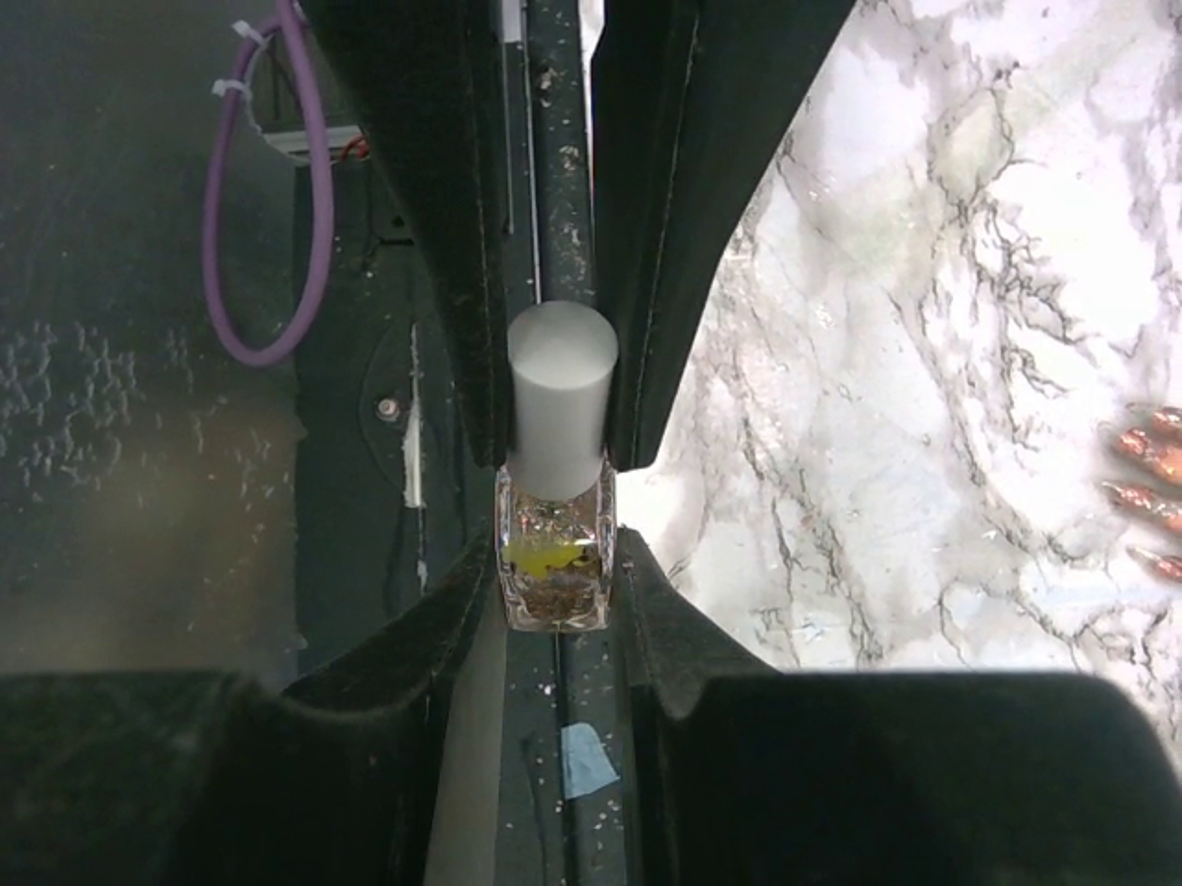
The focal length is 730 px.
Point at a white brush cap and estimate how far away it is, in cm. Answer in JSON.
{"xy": [564, 349], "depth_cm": 9.6}
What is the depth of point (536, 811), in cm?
33.0
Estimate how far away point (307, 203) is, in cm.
37.6
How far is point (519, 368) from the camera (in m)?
0.095
